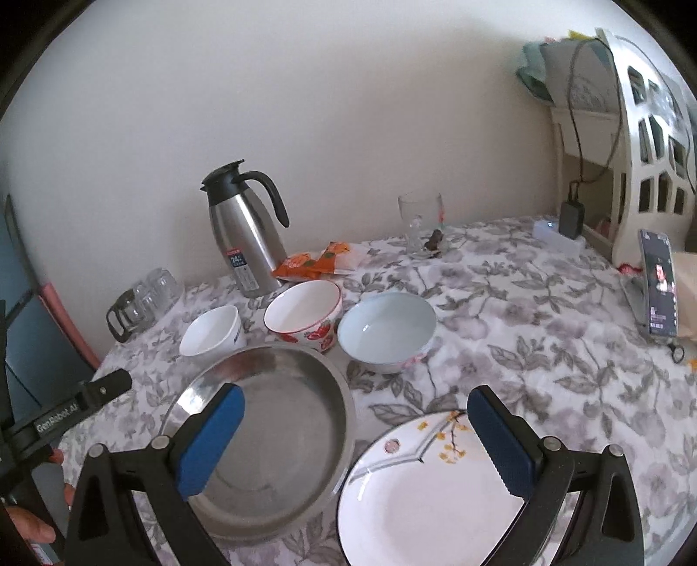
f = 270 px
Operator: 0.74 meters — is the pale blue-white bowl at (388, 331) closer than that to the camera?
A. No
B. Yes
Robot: B
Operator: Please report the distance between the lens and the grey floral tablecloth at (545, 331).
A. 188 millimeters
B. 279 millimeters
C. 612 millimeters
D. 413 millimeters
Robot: B
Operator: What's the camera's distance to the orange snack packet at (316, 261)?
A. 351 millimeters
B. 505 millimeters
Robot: B
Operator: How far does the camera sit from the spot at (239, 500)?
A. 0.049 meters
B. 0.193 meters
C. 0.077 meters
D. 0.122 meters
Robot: B
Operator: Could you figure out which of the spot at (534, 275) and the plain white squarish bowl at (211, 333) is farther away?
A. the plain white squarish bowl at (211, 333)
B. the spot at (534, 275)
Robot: A
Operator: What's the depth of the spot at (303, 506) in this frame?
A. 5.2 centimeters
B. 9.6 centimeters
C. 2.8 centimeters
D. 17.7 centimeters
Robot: D
